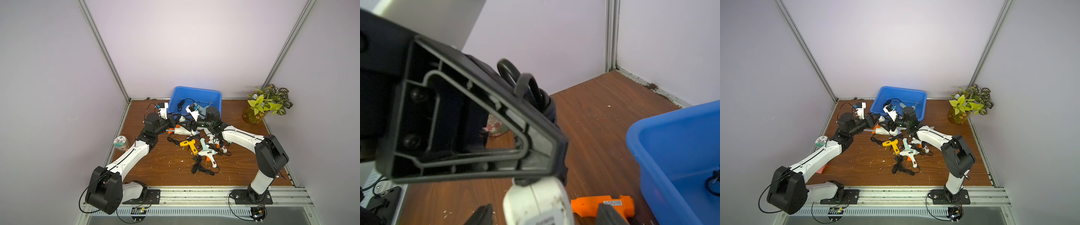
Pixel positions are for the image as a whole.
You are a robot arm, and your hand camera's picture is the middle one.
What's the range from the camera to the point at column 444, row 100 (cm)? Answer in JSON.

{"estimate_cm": 8.5}

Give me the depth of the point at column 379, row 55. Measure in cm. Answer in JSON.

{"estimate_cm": 7.1}

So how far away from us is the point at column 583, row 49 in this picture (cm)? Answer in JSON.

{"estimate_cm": 64.5}

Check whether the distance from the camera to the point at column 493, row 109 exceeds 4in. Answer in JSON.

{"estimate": false}

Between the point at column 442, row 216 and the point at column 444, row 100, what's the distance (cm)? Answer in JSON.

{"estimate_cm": 39.1}

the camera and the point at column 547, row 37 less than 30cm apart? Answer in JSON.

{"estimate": false}

